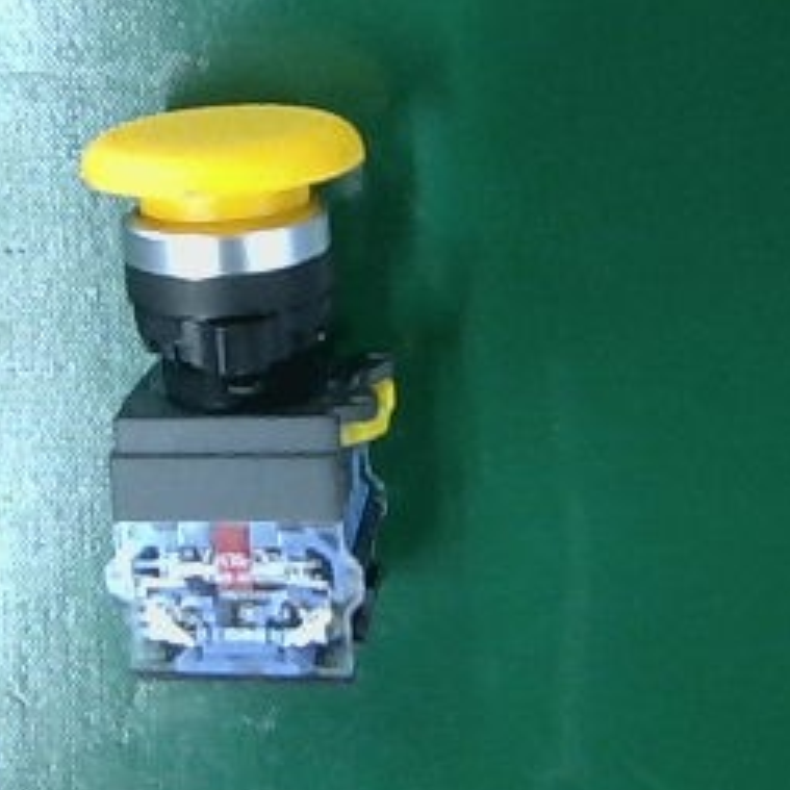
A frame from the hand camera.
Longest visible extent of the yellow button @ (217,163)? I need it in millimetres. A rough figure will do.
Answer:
39
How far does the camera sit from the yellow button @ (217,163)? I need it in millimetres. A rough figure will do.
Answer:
192
